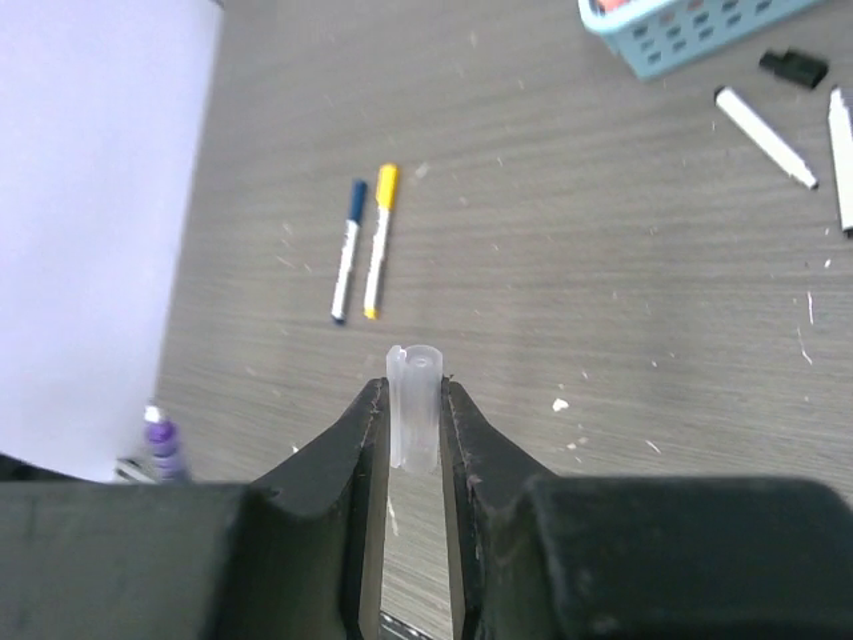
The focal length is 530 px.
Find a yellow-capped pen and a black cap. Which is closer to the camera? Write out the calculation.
Yellow-capped pen: at (387, 186), depth ≈ 47.8 cm
Black cap: at (804, 70), depth ≈ 28.8 cm
Compare the depths: 28.8 < 47.8
Closer to the camera: black cap
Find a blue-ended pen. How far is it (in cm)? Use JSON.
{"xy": [360, 187], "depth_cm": 50.4}
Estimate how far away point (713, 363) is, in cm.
30.4
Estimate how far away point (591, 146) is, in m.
0.370
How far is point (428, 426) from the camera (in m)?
0.147
